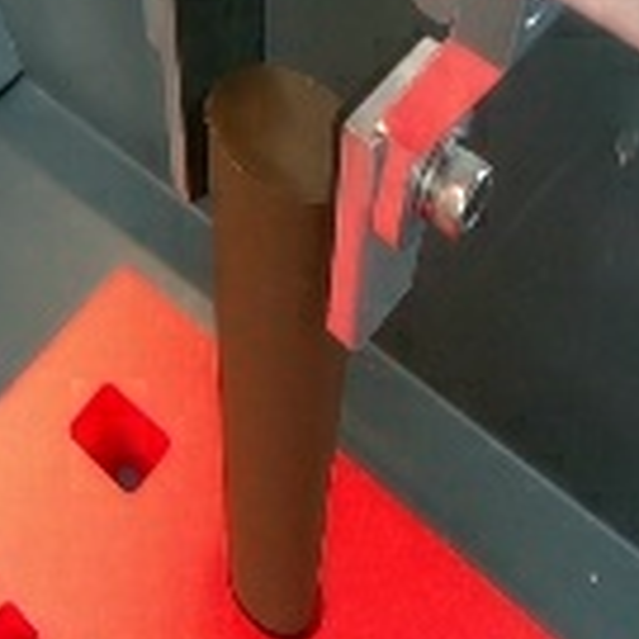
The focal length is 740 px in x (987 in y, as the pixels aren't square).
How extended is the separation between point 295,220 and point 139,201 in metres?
0.284

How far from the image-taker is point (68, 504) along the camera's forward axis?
260mm

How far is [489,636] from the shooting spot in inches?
9.94

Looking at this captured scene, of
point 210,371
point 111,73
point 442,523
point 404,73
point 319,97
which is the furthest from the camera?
point 111,73

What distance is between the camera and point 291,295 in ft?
0.475

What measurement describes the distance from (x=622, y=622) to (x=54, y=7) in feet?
1.190

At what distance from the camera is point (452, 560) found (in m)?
0.265

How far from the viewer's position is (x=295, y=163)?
0.444ft

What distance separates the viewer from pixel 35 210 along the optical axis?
390mm

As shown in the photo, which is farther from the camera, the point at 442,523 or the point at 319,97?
the point at 442,523

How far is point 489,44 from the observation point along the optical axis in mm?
104

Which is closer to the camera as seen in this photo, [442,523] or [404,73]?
[404,73]

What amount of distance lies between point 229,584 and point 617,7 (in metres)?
0.210

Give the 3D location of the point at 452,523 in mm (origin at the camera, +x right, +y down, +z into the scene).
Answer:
(57, 67, 325)

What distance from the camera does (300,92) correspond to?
14.5 cm

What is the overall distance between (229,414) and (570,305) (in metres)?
0.181

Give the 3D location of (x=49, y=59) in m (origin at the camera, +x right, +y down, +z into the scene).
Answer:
(-0.156, -0.113, 0.420)

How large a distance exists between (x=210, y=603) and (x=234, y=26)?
15.8 centimetres

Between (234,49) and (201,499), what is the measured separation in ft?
0.500

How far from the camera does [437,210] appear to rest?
0.116 metres

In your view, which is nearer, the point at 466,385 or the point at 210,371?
the point at 210,371

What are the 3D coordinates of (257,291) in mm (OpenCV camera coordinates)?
(-12, -4, 145)

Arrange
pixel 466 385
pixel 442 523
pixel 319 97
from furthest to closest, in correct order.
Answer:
pixel 466 385
pixel 442 523
pixel 319 97
